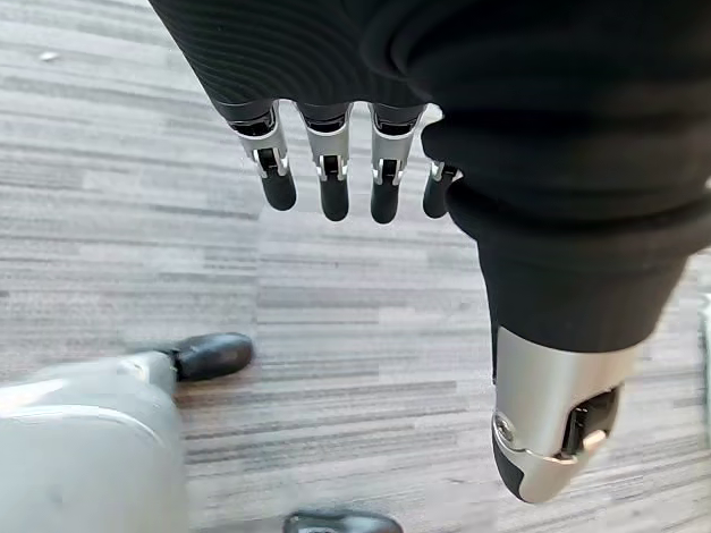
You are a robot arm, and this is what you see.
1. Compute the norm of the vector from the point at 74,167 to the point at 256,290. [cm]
I get 31.6 centimeters.
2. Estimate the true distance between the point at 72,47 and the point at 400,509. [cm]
It comes to 92.3 centimeters.
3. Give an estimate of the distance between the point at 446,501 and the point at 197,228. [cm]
Roughly 65.5 centimeters in a straight line.
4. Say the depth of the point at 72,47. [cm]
About 56.0 centimeters from the camera.
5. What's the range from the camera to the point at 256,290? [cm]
That's 58.7 centimeters.
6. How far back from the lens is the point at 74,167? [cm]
About 54.1 centimeters from the camera.
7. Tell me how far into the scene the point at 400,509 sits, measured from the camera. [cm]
Approximately 61.4 centimeters.
